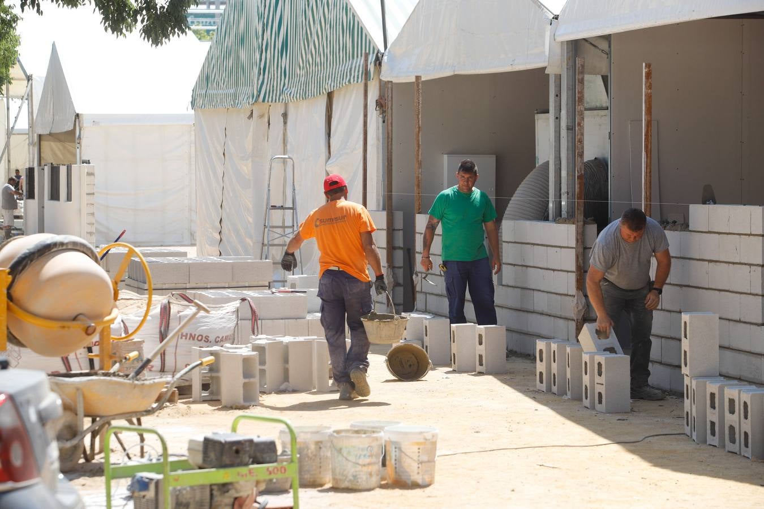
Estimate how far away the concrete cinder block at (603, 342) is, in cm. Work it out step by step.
Endpoints: (577, 338), (618, 341)
True size ≈ 32.2 cm
Size in pixels = √((618 - 577)² + (341 - 338)²) = 41 px
Focal length ≈ 1700 px
Depth = focal length · true size / size in pixels = 1700 · 32.2 / 41 = 1335.1 cm
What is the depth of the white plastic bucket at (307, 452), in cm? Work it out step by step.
Endpoints: (303, 426), (303, 487)
True size ≈ 33.7 cm
Size in pixels = 487 - 426 = 61 px
Depth = focal length · true size / size in pixels = 1700 · 33.7 / 61 = 939.2 cm
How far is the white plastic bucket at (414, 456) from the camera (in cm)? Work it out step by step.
Endpoints: (410, 425), (410, 487)
True size ≈ 34.0 cm
Size in pixels = 487 - 425 = 62 px
Depth = focal length · true size / size in pixels = 1700 · 34.0 / 62 = 932.3 cm
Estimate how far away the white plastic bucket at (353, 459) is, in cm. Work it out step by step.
Endpoints: (357, 428), (357, 491)
True size ≈ 33.6 cm
Size in pixels = 491 - 428 = 63 px
Depth = focal length · true size / size in pixels = 1700 · 33.6 / 63 = 906.7 cm
